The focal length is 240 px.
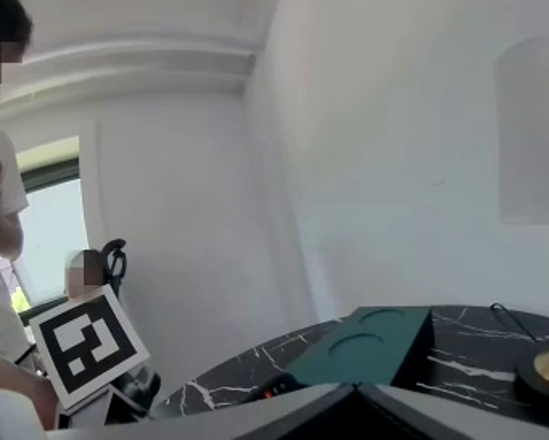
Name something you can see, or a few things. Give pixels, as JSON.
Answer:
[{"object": "window", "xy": [55, 215]}]

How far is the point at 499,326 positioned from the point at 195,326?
1555 millimetres

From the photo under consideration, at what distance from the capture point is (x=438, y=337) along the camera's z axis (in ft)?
1.086

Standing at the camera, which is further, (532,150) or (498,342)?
(498,342)

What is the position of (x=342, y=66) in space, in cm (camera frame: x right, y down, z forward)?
(18.1, -49.8, 72.5)

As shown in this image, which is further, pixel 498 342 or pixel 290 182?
pixel 290 182

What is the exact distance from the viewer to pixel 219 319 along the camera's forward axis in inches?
59.50

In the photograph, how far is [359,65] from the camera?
2.133 feet

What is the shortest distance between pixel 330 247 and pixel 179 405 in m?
0.726

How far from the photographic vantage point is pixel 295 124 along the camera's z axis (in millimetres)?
1055

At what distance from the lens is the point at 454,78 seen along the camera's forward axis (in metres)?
0.390

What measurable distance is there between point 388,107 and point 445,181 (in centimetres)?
25.6

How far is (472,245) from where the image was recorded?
393 mm

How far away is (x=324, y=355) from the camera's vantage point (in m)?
0.293

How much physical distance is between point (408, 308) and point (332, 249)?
1.881 feet

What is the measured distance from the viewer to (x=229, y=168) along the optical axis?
1647 mm

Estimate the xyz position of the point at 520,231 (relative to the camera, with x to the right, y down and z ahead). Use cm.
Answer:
(43.5, -0.1, 29.3)

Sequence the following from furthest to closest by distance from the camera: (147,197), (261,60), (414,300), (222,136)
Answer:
(222,136)
(147,197)
(261,60)
(414,300)
